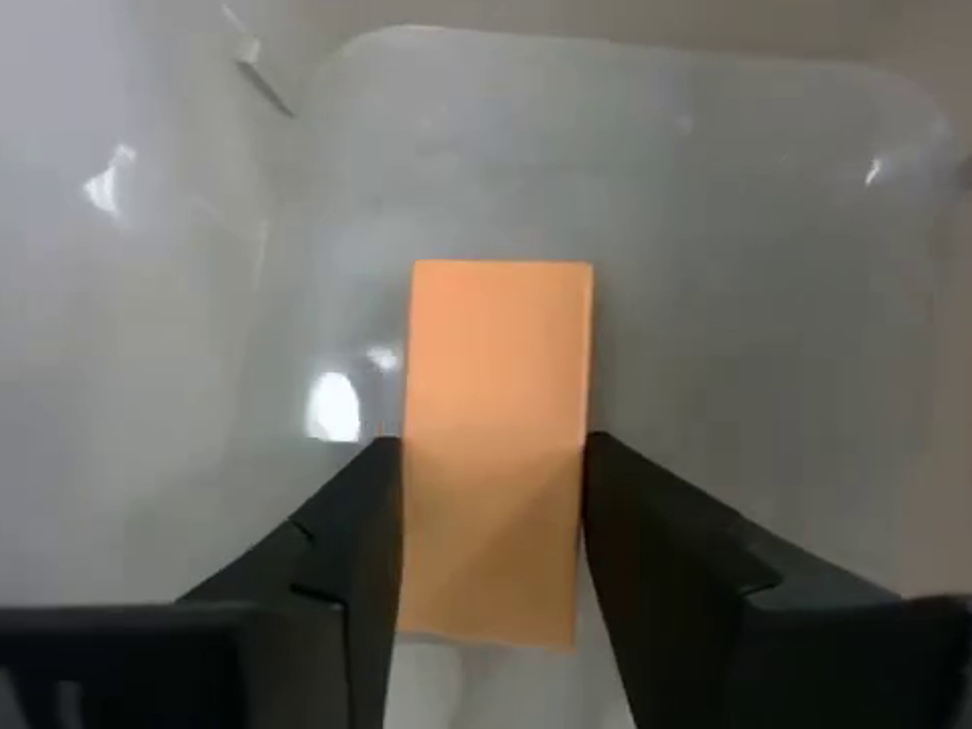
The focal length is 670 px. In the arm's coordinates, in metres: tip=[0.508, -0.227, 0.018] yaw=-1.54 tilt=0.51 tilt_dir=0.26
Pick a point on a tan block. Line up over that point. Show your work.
Tan block: pixel (497, 438)
Going straight down, the gripper lands at: (508, 475)
Offset right in the picture ≈ -0.001 m
Offset up in the picture ≈ 0.005 m
Picture right, in the arm's axes = (cos(yaw), sin(yaw)) = (cos(-1.54), sin(-1.54)) = (0.031, -1.000)
Picture up, in the arm's axes = (-sin(yaw), cos(yaw)) = (1.000, 0.031)
Move = offset right × picture right + offset up × picture up = -0.001 × (0.031, -1.000) + 0.005 × (1.000, 0.031) = (0.005, 0.001) m
Target = tip + move = (0.508, -0.227) + (0.005, 0.001) = (0.513, -0.226) m
Distance to move = √(0.005² + 0.001²) = 0.005 m
Lined up before the move (within 0.02 m)? 0.005 < 0.02, so yes
